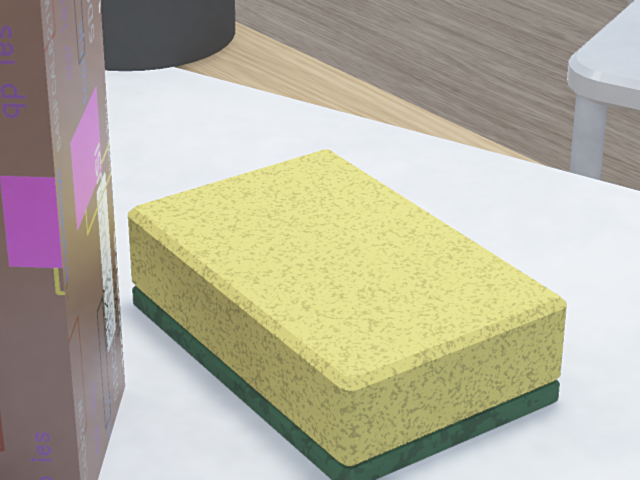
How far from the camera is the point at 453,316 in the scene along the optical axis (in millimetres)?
388

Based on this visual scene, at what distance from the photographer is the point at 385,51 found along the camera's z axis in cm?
264.2

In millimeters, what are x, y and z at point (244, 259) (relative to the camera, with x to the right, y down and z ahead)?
(-19, 5, 411)

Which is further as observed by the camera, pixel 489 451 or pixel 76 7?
pixel 489 451

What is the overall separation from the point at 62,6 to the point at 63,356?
0.073 meters

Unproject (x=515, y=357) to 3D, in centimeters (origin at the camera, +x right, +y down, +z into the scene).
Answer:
(4.7, 2.8, 39.2)

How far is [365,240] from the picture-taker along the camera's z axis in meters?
0.420

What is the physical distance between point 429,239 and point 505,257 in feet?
0.194

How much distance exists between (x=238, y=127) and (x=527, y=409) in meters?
0.184

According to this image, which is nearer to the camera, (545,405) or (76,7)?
(76,7)

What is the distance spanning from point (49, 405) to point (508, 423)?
0.116 metres

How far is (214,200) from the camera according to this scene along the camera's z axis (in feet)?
1.440

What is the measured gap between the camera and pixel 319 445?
384 millimetres

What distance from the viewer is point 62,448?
1.168ft

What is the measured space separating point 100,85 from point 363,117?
20.3 cm

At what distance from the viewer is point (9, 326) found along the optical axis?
1.120 feet

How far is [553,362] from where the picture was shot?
40.1 cm

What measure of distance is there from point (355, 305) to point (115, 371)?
0.061m

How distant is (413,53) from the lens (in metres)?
2.635

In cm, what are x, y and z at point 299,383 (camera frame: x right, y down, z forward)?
(-0.5, 3.3, 38.1)
